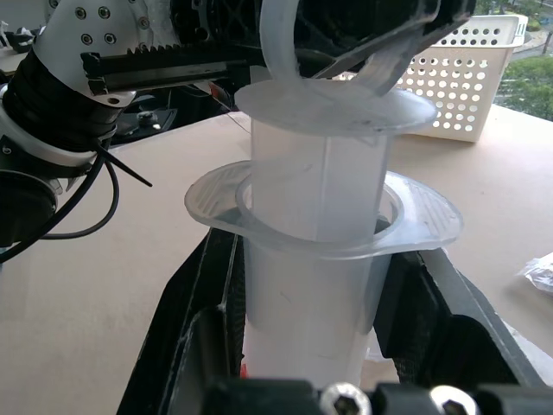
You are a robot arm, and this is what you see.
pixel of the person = not in frame
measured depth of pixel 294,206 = 6.6 cm
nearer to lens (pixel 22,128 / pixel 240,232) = pixel 240,232
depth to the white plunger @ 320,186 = 6.2 cm
